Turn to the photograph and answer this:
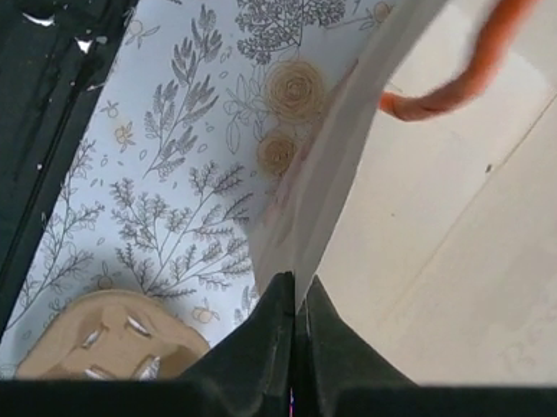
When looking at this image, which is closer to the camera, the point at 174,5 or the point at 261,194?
the point at 174,5

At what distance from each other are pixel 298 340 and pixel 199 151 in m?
0.275

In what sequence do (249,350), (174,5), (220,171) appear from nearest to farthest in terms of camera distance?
(249,350) → (174,5) → (220,171)

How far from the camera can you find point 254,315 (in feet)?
0.362

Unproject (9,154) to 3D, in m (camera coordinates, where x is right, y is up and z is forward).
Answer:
(-0.159, 0.032, 0.339)

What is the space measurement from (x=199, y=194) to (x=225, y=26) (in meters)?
0.106

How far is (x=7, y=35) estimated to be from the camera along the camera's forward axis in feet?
1.069

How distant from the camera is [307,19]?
358mm

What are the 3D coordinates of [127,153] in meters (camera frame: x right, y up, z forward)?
(-0.093, 0.034, 0.353)

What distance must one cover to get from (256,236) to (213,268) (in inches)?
1.47

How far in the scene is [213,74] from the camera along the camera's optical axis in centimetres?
35.4

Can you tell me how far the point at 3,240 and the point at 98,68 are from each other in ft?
0.393

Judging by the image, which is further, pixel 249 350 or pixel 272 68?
pixel 272 68

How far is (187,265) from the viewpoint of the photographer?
1.235ft

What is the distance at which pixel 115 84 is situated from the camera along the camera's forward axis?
342mm

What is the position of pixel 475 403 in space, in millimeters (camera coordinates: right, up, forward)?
(12, -12, 33)

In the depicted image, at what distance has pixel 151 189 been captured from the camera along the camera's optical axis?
0.361 meters

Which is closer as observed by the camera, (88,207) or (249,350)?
(249,350)

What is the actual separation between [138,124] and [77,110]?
3.6 centimetres

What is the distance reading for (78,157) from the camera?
34.7cm

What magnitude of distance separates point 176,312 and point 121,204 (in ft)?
0.268

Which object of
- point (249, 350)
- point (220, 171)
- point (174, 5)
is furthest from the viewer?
point (220, 171)

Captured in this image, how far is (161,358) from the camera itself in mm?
385
